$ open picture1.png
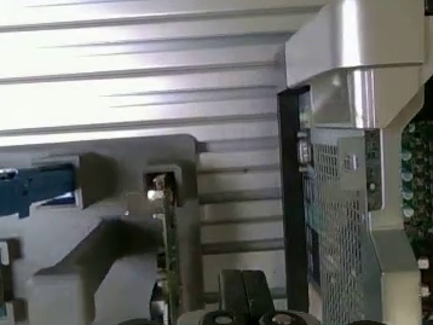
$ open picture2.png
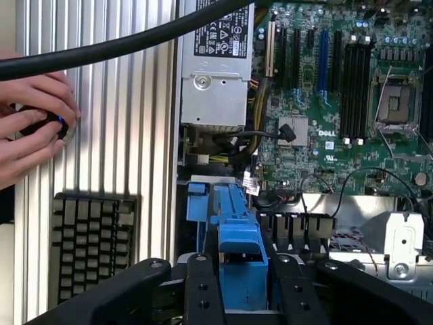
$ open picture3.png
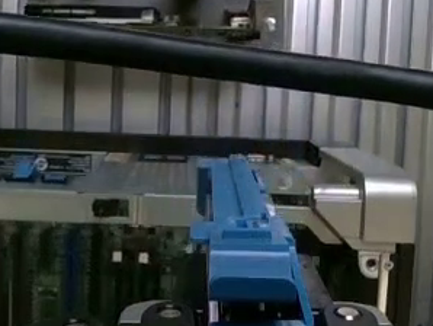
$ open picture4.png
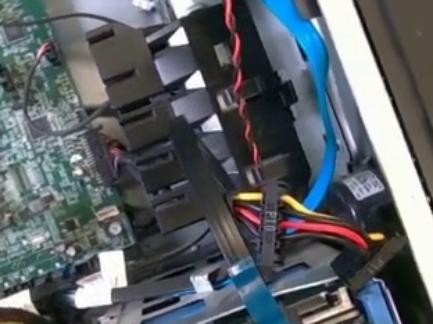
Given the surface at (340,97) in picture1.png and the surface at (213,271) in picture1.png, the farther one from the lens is the surface at (213,271) in picture1.png.
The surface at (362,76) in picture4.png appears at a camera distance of 0.183m.
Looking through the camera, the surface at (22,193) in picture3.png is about 0.307m away.
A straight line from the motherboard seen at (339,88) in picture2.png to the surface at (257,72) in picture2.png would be 0.127m long.
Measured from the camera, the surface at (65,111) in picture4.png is 0.324m away.
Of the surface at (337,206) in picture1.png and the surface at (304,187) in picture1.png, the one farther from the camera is the surface at (304,187) in picture1.png.
